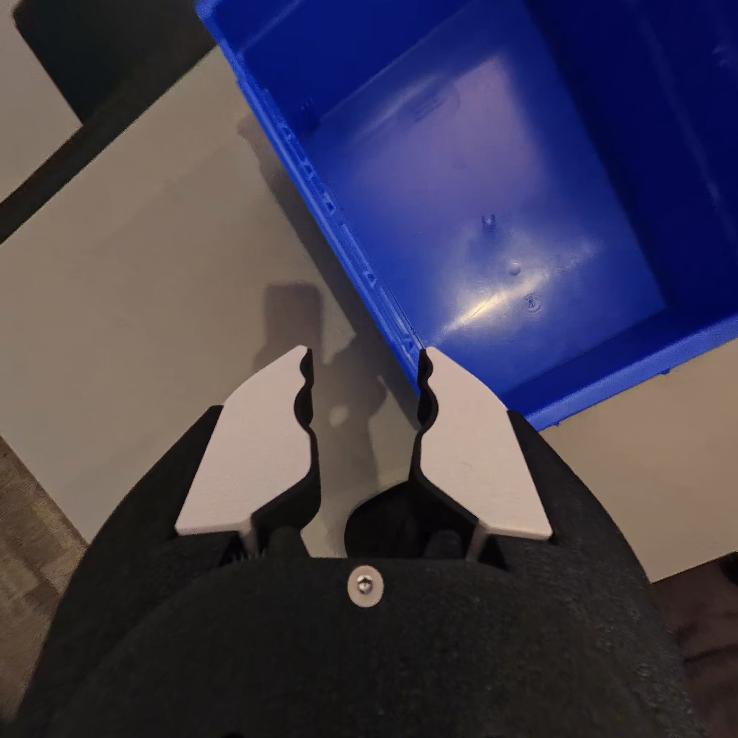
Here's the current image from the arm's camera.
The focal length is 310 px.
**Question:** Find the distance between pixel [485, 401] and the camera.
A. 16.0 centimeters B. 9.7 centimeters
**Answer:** B

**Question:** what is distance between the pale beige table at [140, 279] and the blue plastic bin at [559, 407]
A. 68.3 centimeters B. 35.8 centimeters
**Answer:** B

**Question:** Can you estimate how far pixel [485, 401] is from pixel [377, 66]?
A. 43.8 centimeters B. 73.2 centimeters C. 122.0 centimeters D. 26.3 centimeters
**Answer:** D

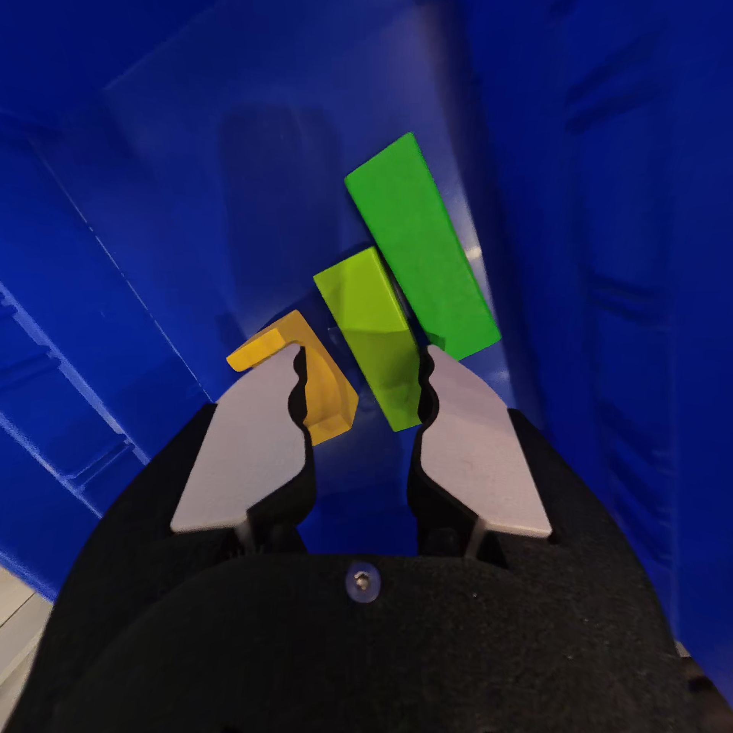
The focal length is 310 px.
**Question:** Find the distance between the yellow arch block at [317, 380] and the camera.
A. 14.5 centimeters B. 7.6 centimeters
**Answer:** A

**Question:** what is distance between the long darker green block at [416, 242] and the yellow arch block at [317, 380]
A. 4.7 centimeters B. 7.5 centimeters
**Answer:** B

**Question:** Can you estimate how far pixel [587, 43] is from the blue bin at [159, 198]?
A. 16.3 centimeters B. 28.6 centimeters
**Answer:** A

